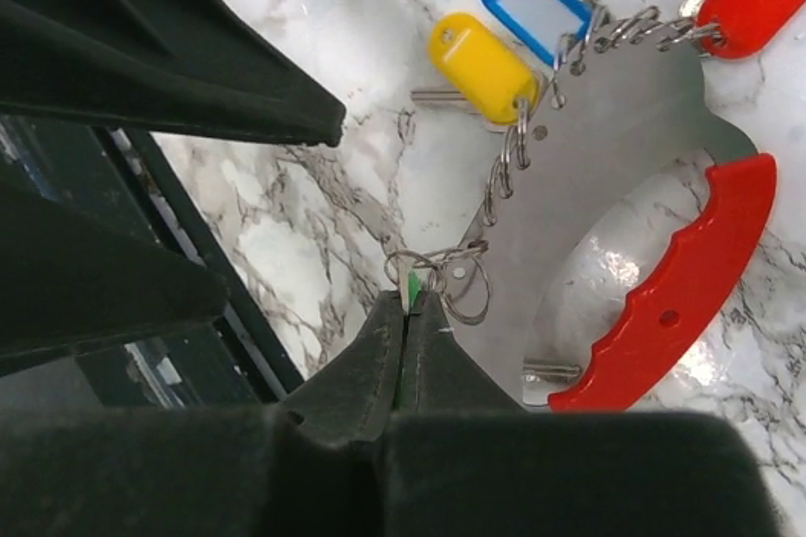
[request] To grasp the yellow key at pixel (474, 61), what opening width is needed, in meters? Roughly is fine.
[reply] 0.02 metres
